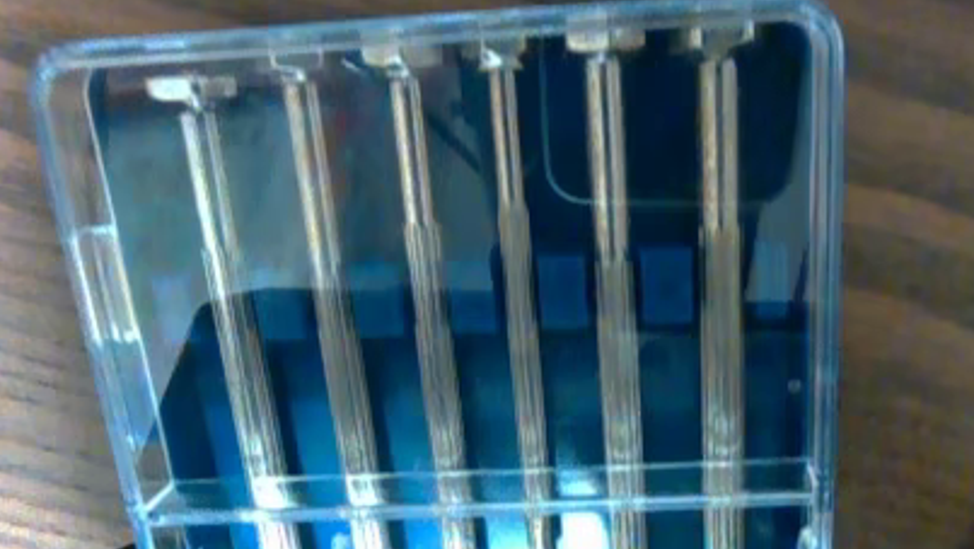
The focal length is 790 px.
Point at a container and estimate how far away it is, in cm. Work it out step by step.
Location: (450, 235)
Edges: (94, 371), (834, 367)
Size in pixels = sqrt((834 - 94)**2 + (371 - 367)**2) = 740 px
Actual size ~ 8.5 cm
Depth = focal length * actual size / size in pixels = 790 * 8.5 / 740 = 9.1 cm
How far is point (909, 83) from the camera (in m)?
0.080
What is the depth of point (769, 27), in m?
0.076
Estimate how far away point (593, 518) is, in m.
0.090
